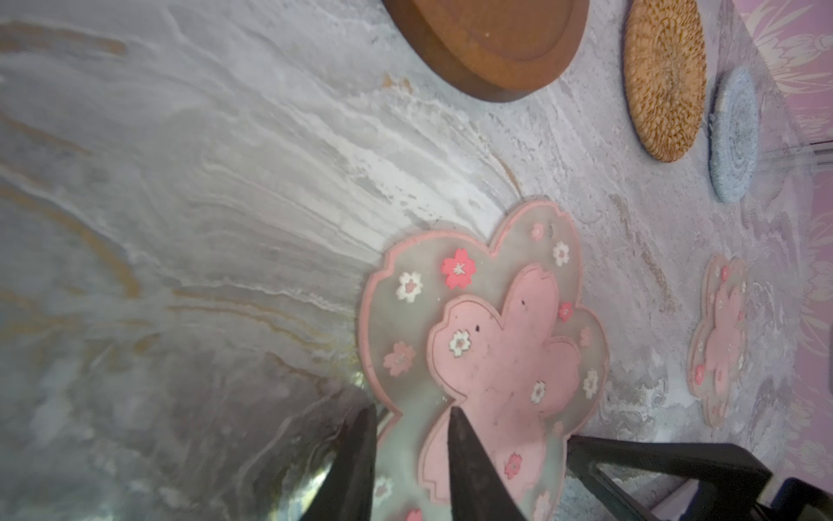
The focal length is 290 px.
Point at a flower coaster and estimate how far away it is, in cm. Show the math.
Location: (718, 341)
Endpoints: (704, 418), (737, 258)
Size in pixels = √((737 - 704)² + (418 - 258)²) = 163 px
Real size ≈ 14.6 cm
Distance = focal length · real size / size in pixels = 290 · 14.6 / 163 = 26.0 cm
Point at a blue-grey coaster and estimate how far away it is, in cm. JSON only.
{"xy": [733, 118], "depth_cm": 24.5}
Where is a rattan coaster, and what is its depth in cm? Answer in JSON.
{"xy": [664, 33], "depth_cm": 17.9}
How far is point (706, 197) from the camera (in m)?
0.24
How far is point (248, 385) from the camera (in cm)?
8.0
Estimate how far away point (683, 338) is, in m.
0.23
